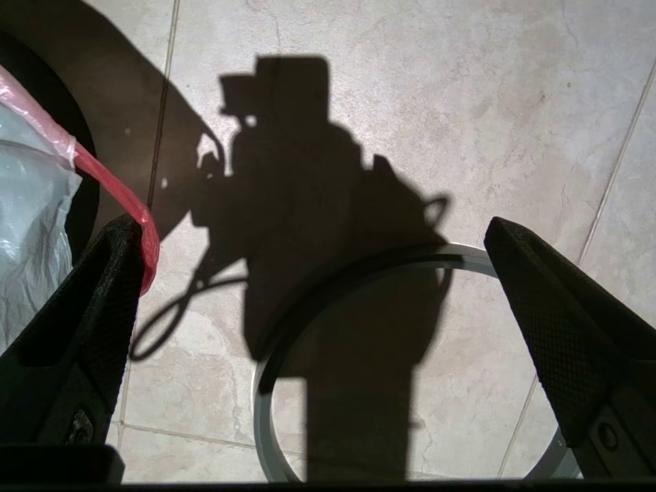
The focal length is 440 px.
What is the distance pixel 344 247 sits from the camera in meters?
0.311

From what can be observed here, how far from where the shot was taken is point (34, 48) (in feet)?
0.842

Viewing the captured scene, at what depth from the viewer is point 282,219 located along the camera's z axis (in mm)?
301

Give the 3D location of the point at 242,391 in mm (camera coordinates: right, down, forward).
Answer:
(-67, 112, 332)

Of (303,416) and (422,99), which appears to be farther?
(303,416)

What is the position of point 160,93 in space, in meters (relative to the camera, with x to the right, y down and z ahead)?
(-0.107, -0.097, 0.272)

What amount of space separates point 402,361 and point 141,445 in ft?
0.704

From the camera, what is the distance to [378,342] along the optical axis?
1.087 ft

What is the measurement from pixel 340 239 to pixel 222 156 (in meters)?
0.098

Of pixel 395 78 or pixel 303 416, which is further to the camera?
pixel 303 416

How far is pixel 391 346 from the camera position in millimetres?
334

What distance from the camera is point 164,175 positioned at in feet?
0.934

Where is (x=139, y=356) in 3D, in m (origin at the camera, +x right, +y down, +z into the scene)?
(-0.142, 0.083, 0.316)

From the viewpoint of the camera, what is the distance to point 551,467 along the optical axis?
37.1 cm

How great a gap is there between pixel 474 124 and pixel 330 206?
0.355 ft

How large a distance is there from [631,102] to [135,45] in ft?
1.058

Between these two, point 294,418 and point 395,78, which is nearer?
point 395,78

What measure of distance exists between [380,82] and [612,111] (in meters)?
0.156

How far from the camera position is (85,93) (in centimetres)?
26.7

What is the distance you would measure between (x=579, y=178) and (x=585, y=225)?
0.034 m

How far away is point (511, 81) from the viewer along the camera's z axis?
295 millimetres
